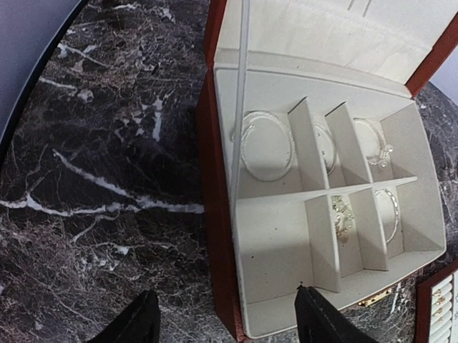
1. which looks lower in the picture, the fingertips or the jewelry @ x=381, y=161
The fingertips
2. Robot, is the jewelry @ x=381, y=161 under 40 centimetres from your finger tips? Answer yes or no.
Yes
